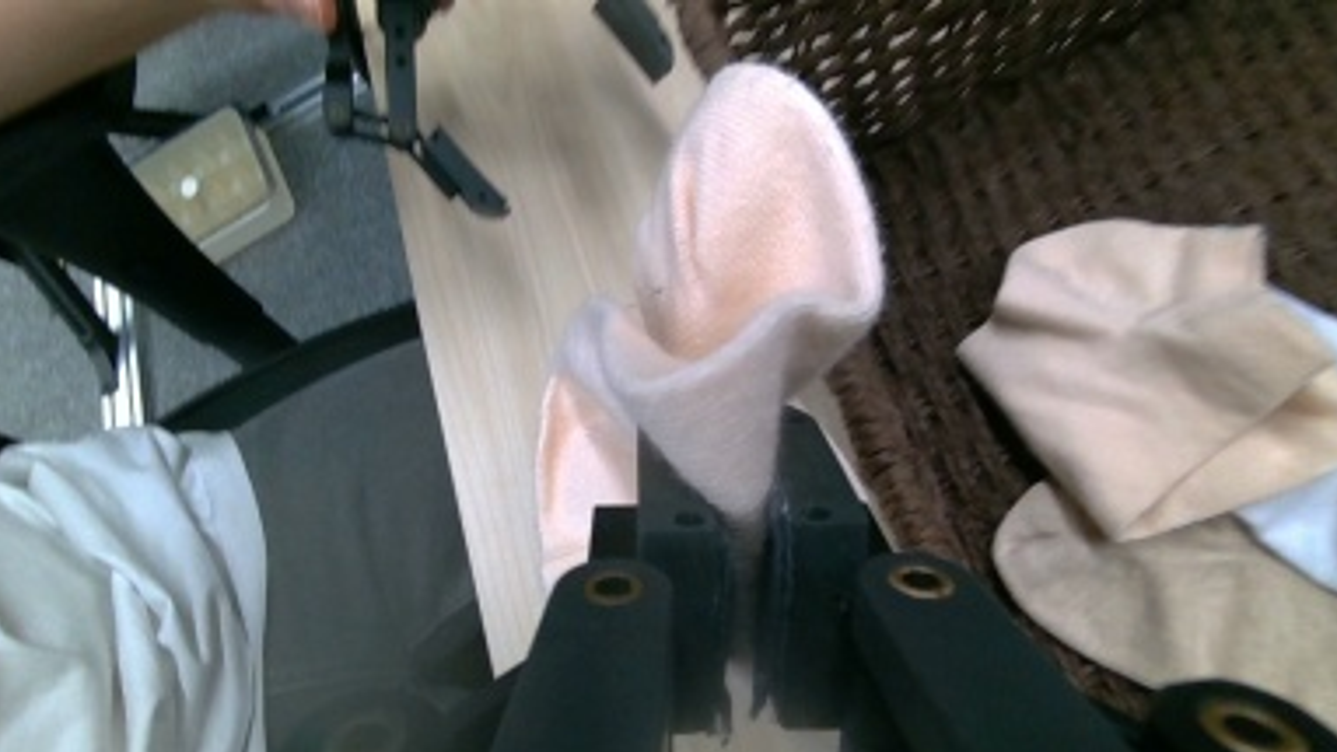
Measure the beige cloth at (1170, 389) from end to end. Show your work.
True span ≈ 10.6 cm
Edge pixels: (1069, 229), (1241, 501)
Span in the image = √((1241 − 1069)² + (501 − 229)²) = 322 px
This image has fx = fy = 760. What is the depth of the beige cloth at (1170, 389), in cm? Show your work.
Distance = focal length × true span / span in the image = 760 × 10.6 / 322 = 25.0 cm
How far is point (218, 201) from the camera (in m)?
1.347
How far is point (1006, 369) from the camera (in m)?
0.258
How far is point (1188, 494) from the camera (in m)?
0.227
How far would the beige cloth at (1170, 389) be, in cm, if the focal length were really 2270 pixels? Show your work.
Distance = focal length × true span / span in the image = 2270 × 10.6 / 322 = 74.7 cm
